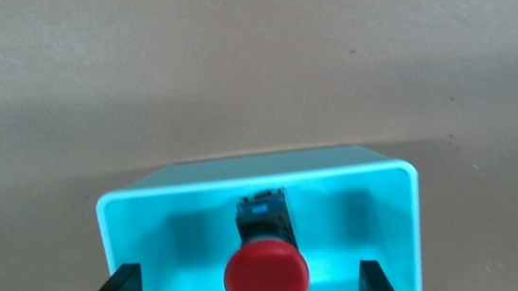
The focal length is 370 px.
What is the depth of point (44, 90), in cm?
22.3
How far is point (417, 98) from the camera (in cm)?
22.8
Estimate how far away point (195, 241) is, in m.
0.241
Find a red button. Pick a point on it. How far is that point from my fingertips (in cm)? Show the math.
Where the fingertips would meet: at (252, 270), depth ≈ 16.4 cm
Red button: at (267, 272), depth ≈ 16.0 cm
Forward = object depth - fingertip depth = 16.0 - 16.4 = -0.4 cm
Right of the fingertips ≈ 0.7 cm
Down from the fingertips ≈ -0.1 cm
Straight-line distance = sqrt(forward^2 + right^2 + down^2) = sqrt((-0.4)^2 + 0.7^2 + (-0.1)^2) = 0.8 cm
